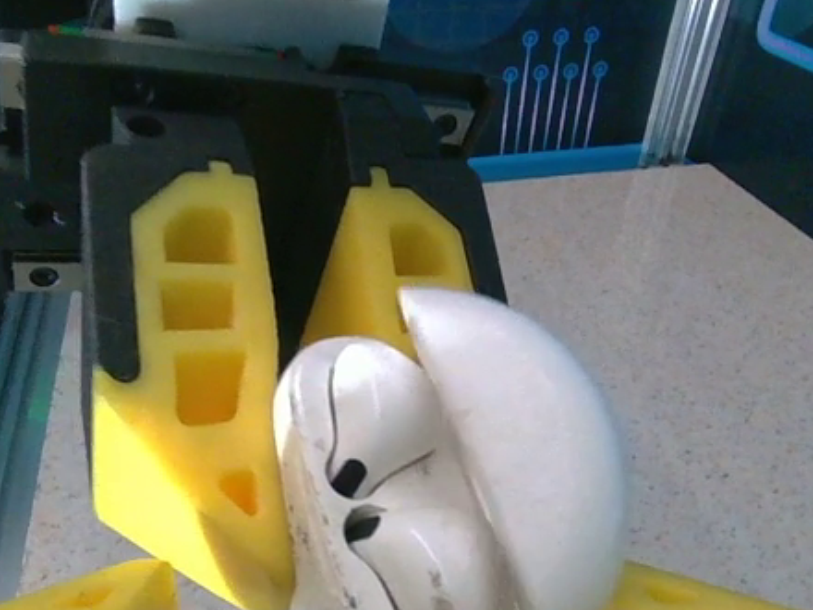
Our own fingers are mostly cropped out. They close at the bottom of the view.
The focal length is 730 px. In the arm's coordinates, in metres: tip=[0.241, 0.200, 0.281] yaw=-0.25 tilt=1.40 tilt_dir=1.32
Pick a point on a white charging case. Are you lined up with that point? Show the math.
White charging case: at (507, 431)
Spot straight below the gripper: (371, 596)
Gap right in the picture: about 0.015 m
Gap up in the picture: about 0.007 m
Picture right, in the arm's axes = (cos(yaw), sin(yaw)) = (cos(-0.25), sin(-0.25)) = (0.969, -0.247)
Picture up, in the arm's axes = (-sin(yaw), cos(yaw)) = (0.247, 0.969)
Move = gap right * picture right + gap up * picture up = 0.015 * (0.969, -0.247) + 0.007 * (0.247, 0.969) = (0.016, 0.003) m
New position = tip + move = (0.241, 0.200) + (0.016, 0.003) = (0.257, 0.203) m
Distance to move = sqrt(0.016^2 + 0.003^2) = 0.016 m
Lined up (within 0.02 m)? 0.016 < 0.02, so yes
